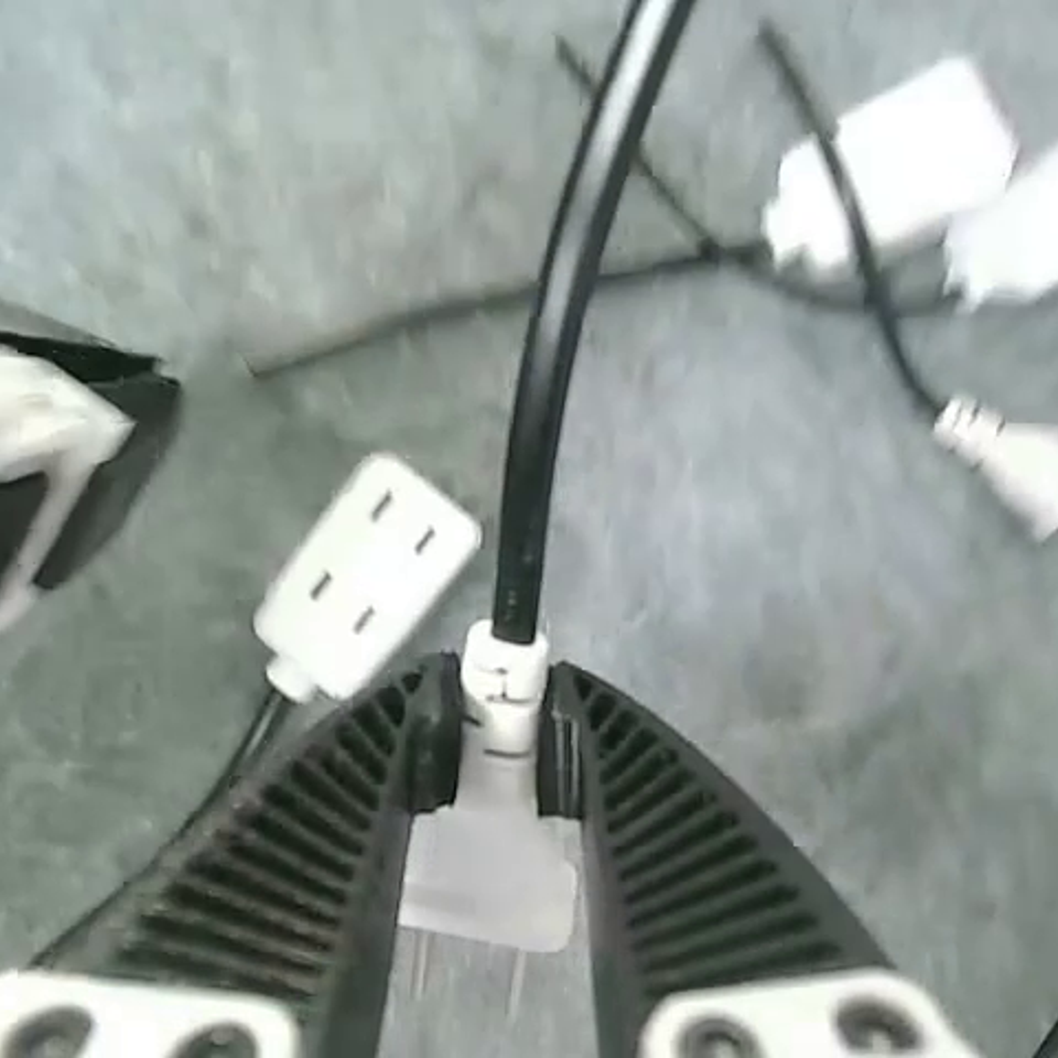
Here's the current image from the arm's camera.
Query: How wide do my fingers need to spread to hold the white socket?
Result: 3.0 centimeters
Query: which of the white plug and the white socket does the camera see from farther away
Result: the white socket
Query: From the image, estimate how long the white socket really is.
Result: 5.9 centimeters
